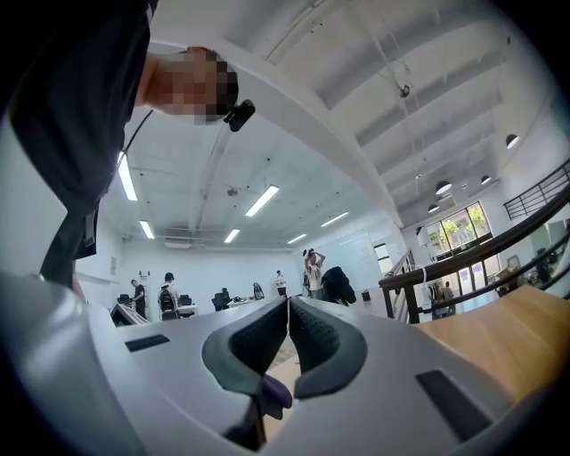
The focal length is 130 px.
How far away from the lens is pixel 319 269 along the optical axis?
249.0 centimetres

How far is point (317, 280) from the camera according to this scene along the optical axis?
2.386 metres

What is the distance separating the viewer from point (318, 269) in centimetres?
248.3

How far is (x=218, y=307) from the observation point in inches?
129.95

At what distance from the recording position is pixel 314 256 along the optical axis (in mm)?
2581

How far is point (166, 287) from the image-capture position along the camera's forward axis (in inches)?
76.15
